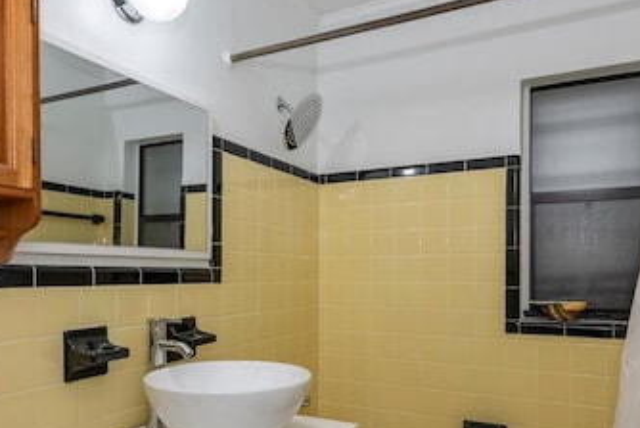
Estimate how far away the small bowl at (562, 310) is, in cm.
197.9
